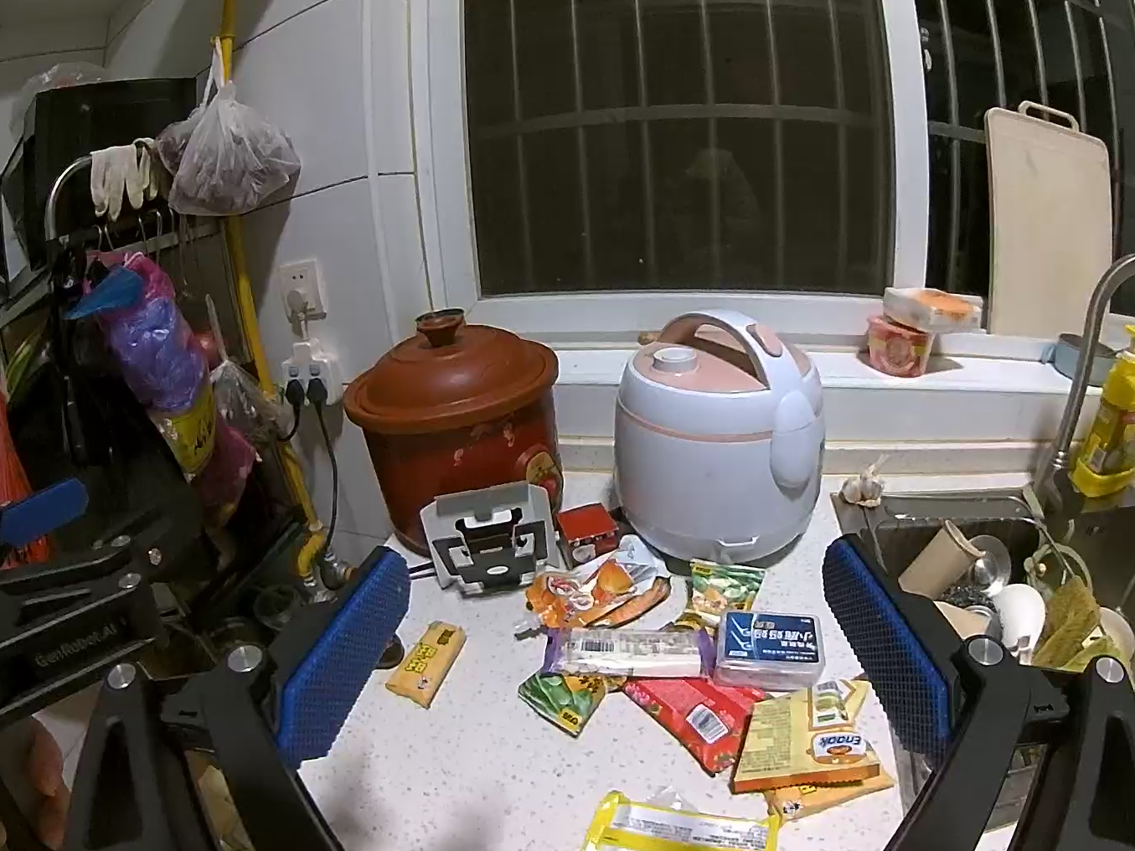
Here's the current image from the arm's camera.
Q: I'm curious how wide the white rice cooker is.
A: About 192 mm.
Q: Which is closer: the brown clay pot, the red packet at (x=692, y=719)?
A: The red packet.
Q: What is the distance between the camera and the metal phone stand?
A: About 431 mm.
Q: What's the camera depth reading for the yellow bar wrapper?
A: About 385 mm.
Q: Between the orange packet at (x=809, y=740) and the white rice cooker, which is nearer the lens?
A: The orange packet.
